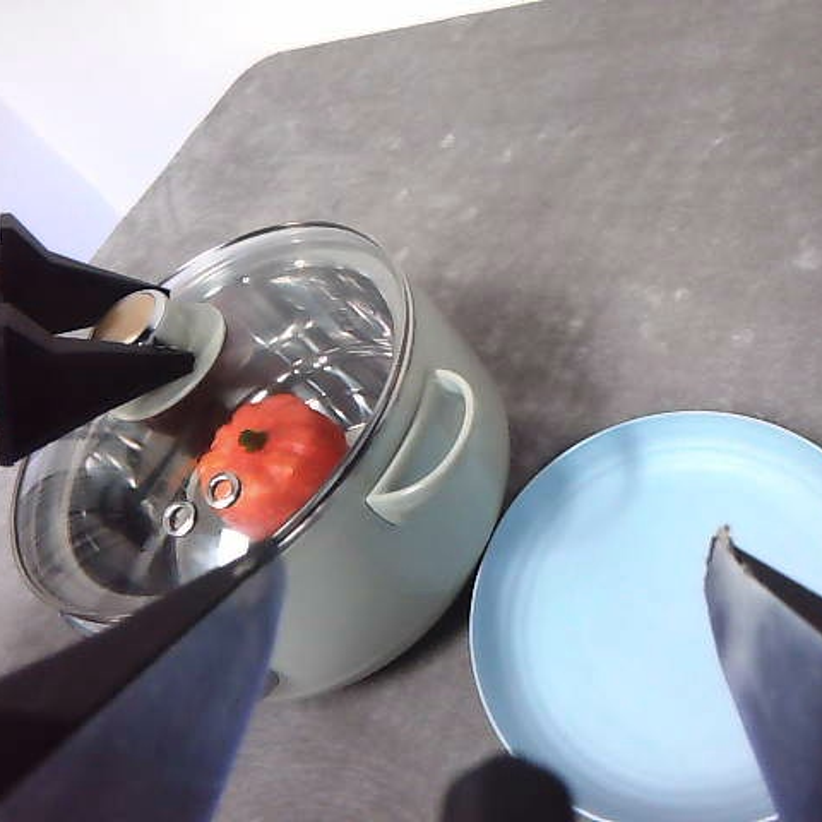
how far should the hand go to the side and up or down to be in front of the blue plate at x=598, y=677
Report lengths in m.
0.049 meters right, 0.180 meters down

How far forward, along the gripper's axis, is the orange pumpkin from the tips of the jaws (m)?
0.250 meters

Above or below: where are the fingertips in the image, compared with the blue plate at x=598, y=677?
above

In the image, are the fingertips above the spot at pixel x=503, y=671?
yes

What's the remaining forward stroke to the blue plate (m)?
0.181 meters

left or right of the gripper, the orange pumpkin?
left

